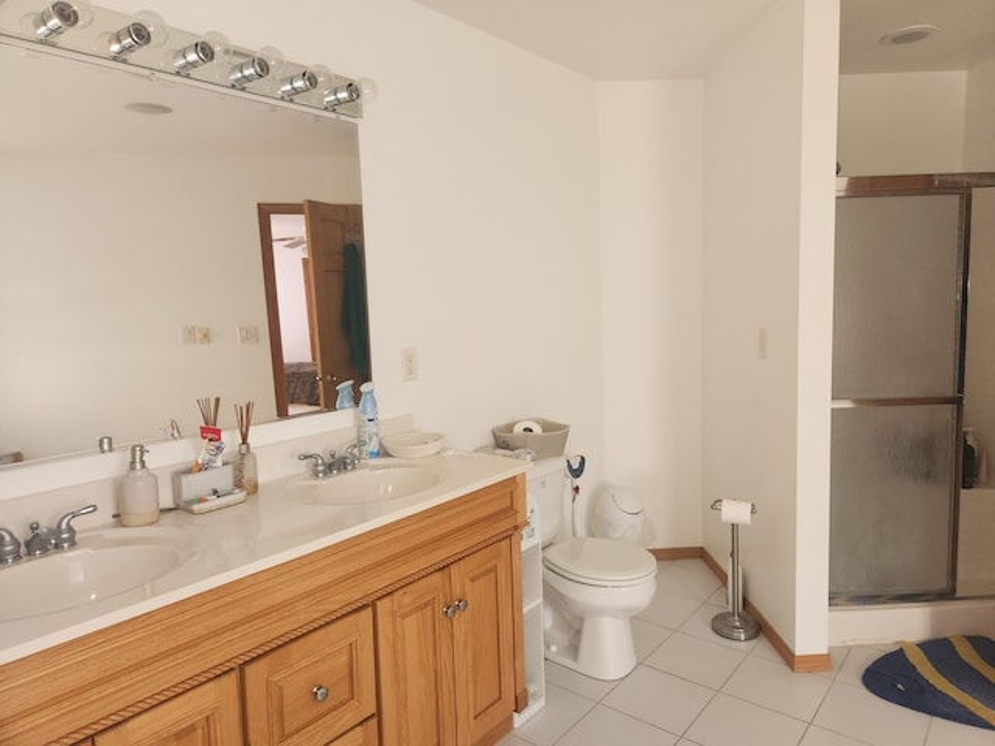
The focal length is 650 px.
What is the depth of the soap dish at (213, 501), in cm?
157.9
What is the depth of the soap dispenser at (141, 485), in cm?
148.2
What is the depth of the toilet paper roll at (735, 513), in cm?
250.6
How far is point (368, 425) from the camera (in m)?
2.043
